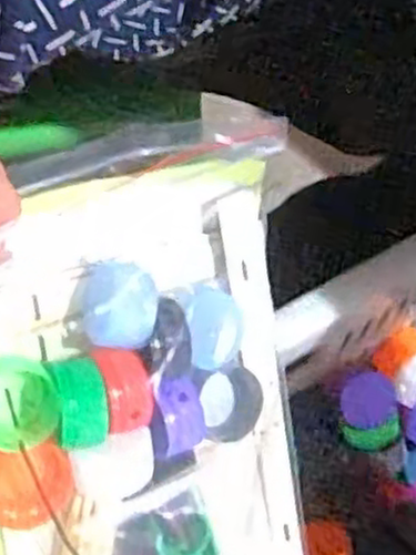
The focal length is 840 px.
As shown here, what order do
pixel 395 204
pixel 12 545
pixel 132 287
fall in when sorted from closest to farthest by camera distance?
pixel 132 287 < pixel 12 545 < pixel 395 204

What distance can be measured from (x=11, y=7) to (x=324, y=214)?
267 mm

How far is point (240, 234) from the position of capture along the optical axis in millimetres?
347

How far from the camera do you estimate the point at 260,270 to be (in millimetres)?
356

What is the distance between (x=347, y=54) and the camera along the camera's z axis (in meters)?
0.42

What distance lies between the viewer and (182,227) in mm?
348

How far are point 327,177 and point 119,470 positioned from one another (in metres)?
0.18

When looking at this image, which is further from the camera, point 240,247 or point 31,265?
point 240,247

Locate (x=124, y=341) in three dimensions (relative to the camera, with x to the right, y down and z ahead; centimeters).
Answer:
(-3.1, 2.3, 31.2)

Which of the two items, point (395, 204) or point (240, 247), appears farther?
point (395, 204)

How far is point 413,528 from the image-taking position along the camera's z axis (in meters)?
0.46

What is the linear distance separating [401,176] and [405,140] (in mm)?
18

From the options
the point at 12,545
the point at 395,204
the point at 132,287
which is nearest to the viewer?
the point at 132,287

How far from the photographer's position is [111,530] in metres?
0.34

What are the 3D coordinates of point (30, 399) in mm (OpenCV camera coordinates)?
(-67, 45, 322)

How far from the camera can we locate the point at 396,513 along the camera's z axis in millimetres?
463

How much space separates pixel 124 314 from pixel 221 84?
0.18 metres

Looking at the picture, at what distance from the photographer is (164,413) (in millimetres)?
324

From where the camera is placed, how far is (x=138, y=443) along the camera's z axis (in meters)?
0.33

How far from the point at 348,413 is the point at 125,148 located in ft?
0.74

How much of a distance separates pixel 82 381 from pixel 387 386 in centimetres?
21.7

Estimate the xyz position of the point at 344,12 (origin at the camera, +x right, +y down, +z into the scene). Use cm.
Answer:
(6.8, -13.2, 41.0)

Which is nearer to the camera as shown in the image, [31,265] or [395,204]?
[31,265]
